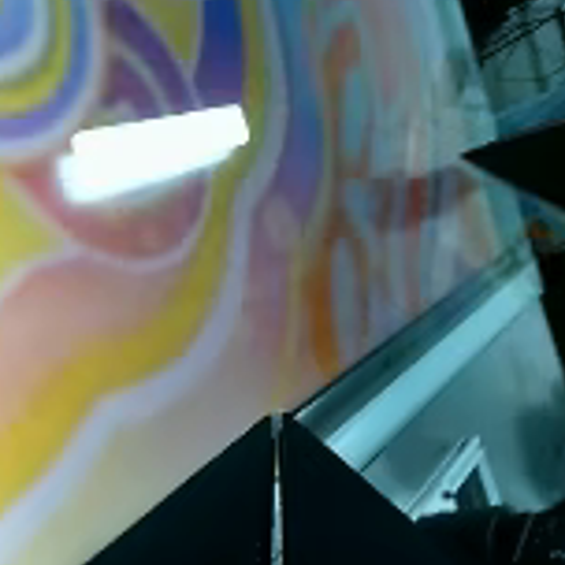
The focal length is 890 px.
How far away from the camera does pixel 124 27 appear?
59.2 centimetres

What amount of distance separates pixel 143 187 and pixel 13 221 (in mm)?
112

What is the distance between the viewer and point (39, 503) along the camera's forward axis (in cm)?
46.2

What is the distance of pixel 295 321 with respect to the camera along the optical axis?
2.265 ft

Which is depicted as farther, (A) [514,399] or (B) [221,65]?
(A) [514,399]

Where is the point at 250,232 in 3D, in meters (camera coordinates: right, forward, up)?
(-0.023, 0.665, 0.037)

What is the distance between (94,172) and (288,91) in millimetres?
255

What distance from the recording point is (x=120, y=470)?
1.676ft

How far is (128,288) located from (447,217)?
0.506 m

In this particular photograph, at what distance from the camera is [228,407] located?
60.6 cm

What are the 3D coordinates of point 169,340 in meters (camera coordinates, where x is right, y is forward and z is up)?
(-0.072, 0.570, -0.037)

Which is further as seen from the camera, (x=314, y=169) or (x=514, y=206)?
(x=514, y=206)

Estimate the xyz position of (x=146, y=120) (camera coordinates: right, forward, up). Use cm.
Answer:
(-8.9, 59.2, 10.7)

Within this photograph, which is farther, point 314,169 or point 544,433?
point 544,433

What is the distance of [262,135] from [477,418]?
38.3 centimetres

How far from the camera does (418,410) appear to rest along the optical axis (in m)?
0.795

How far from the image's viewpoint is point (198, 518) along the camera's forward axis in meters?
0.120

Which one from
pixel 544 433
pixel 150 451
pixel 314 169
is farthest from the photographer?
pixel 544 433

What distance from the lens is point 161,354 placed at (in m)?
0.561

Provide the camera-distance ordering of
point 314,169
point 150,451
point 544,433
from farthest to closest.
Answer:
1. point 544,433
2. point 314,169
3. point 150,451

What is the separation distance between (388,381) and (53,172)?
0.374m

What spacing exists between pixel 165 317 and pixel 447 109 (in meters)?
0.572

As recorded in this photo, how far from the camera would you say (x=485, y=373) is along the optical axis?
937mm
